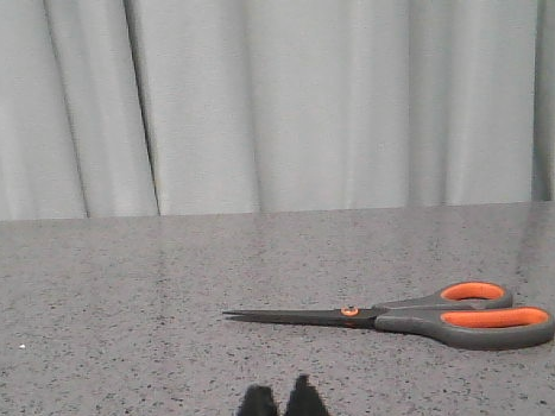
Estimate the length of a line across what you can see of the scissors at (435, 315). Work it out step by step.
Actual span: about 20.1 cm
Edges: (229, 315), (552, 315)
Apparent span = 552 - 229 = 323 px
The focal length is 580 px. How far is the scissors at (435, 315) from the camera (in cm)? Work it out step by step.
Distance = focal length * actual span / apparent span = 580 * 20.1 / 323 = 36.1 cm
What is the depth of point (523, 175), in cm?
62.6
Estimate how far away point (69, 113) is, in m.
0.58
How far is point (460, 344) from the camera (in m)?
0.34
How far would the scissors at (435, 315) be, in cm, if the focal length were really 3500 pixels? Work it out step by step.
Distance = focal length * actual span / apparent span = 3500 * 20.1 / 323 = 217.8 cm
